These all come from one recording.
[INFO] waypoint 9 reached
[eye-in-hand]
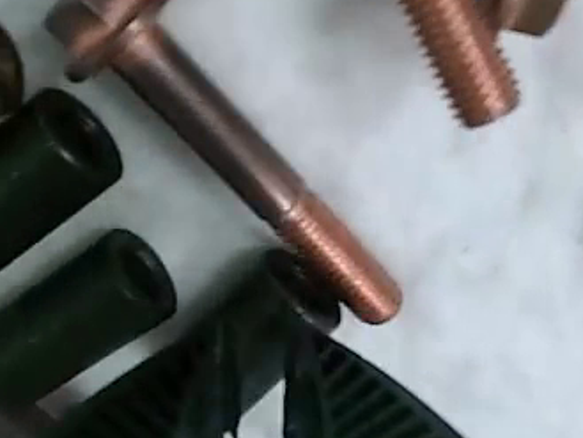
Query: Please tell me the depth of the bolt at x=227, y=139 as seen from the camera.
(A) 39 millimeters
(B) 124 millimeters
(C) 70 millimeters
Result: (B)
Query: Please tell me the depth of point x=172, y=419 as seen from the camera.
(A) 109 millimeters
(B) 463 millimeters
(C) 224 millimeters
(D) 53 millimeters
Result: (A)
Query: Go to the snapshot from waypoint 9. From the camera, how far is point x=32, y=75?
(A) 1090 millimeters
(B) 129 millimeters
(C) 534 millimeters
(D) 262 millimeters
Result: (B)
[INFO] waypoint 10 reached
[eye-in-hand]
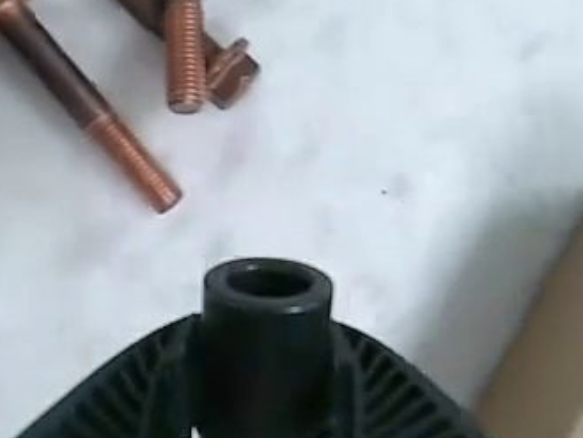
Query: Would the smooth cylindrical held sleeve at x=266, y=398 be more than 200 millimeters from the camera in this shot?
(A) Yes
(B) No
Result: (B)
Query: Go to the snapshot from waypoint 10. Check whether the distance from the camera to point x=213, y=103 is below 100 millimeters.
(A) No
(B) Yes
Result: (A)
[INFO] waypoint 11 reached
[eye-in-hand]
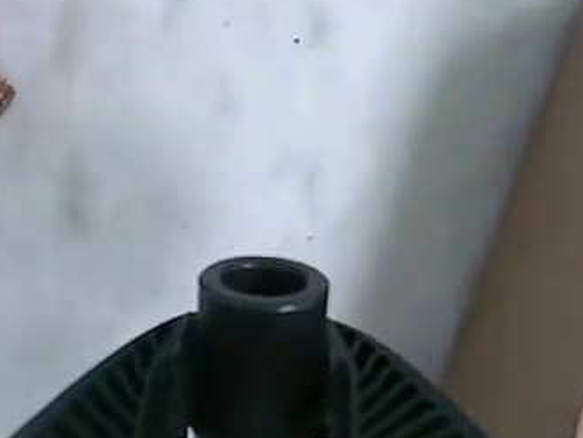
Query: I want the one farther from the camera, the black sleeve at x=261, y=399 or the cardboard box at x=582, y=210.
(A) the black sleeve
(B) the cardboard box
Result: (B)
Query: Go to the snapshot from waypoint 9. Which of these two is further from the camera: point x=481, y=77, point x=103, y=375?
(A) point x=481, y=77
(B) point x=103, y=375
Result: (B)
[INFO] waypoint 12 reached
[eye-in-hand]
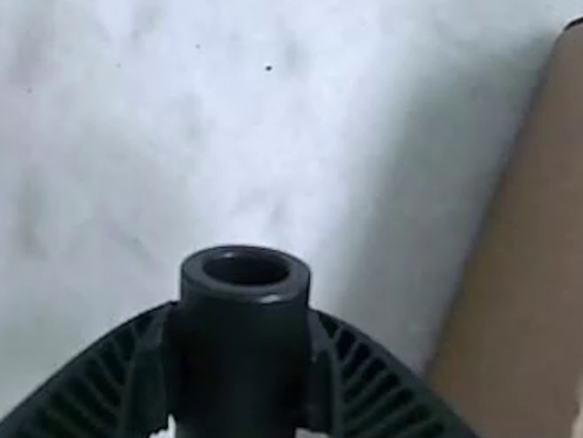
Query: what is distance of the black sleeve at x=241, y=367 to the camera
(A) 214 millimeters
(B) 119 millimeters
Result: (B)
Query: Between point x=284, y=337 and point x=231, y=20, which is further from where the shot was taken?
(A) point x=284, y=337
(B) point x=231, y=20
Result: (B)
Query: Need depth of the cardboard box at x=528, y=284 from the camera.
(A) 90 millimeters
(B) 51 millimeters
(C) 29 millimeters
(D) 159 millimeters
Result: (D)
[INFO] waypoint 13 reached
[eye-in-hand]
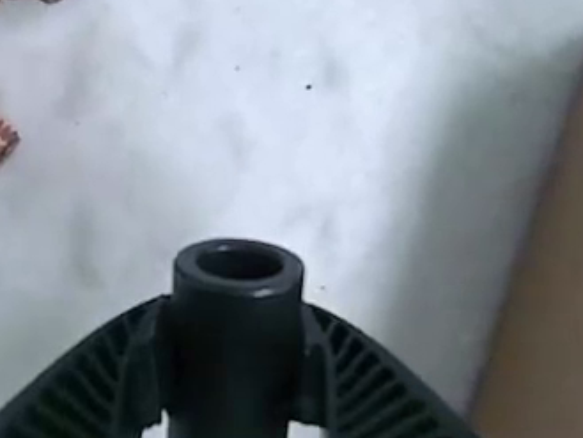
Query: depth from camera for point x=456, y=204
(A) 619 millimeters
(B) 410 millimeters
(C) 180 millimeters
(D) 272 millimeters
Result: (C)
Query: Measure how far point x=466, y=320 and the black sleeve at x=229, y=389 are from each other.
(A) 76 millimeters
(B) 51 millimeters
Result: (A)
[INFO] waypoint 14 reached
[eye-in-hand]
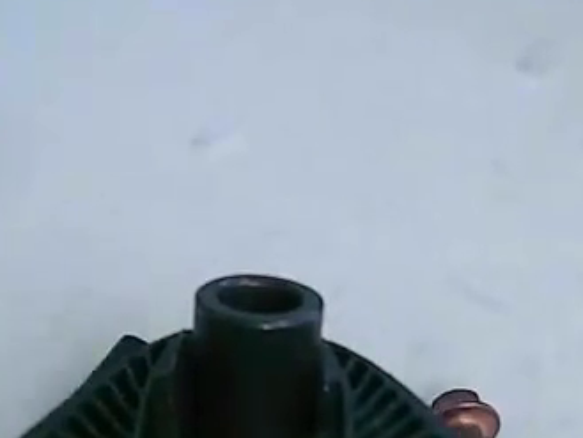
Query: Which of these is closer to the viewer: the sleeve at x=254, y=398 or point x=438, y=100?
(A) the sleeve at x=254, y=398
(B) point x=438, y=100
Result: (A)
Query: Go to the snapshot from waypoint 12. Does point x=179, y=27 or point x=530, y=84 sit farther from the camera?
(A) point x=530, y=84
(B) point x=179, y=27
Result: (A)
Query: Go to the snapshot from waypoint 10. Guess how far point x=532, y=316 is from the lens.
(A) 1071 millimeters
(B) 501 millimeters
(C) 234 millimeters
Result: (C)
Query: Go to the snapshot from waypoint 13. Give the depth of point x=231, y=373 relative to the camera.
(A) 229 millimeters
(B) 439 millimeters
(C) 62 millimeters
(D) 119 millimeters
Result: (D)
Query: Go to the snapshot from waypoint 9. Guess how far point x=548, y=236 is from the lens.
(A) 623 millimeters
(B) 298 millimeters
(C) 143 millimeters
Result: (C)
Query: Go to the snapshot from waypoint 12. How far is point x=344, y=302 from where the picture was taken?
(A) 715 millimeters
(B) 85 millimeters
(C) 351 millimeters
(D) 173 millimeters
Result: (D)
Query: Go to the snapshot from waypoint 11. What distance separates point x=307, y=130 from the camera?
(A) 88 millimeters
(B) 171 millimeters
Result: (B)
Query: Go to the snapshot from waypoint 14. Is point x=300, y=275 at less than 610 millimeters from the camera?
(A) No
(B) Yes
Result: (B)
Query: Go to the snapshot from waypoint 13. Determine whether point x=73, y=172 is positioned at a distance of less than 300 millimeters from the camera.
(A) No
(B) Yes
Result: (B)
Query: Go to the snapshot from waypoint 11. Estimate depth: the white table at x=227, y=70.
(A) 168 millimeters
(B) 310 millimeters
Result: (A)
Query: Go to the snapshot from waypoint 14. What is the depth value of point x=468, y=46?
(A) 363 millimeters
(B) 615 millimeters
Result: (A)
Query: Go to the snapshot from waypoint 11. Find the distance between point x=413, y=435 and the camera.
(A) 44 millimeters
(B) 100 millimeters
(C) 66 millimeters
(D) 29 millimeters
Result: (B)
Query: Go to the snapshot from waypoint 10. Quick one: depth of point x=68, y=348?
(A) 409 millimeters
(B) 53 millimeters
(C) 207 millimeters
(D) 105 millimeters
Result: (C)
